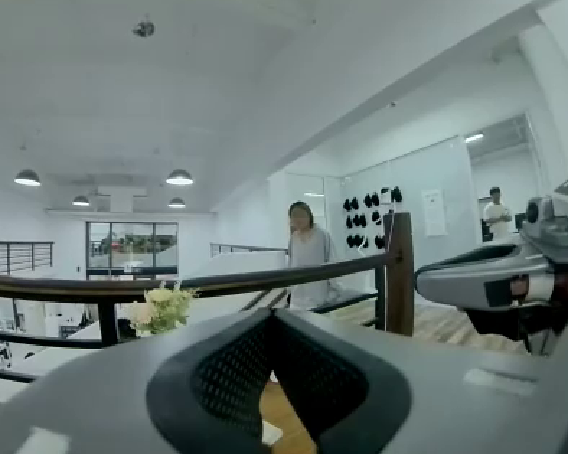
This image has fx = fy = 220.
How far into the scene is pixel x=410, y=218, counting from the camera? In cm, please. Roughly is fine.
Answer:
145 cm
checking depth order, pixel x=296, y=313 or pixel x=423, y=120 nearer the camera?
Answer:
Pixel x=296, y=313
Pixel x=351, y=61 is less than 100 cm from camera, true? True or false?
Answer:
False
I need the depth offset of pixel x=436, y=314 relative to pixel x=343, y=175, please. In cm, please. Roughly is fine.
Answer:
-198 cm
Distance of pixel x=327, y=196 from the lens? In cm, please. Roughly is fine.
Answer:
447 cm
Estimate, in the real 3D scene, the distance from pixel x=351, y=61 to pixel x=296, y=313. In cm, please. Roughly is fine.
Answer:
213 cm
